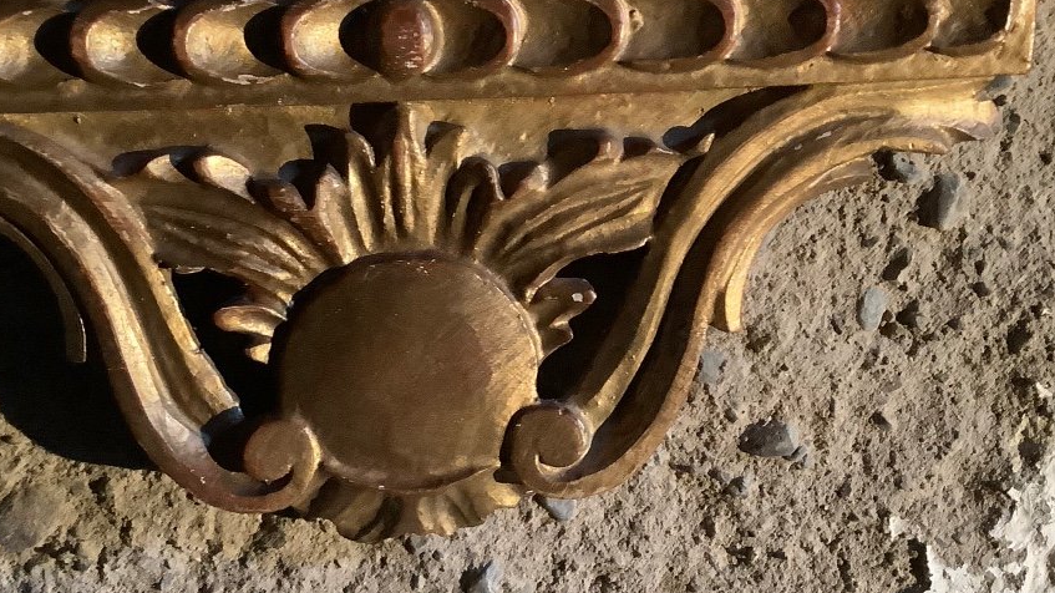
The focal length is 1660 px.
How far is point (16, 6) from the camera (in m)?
0.33
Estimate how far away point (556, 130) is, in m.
0.35
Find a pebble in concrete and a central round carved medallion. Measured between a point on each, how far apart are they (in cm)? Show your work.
Pebble in concrete: pixel (23, 518), depth ≈ 38.2 cm
Central round carved medallion: pixel (409, 369), depth ≈ 35.1 cm
Difference in the image plane ≈ 9.7 cm
Depth difference = 38.2 - 35.1 = 3.1 cm
Total distance = sqrt(difference in the image plane^2 + depth difference^2) = sqrt(9.7^2 + 3.1^2) = 10.2 cm
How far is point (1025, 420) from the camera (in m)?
0.39
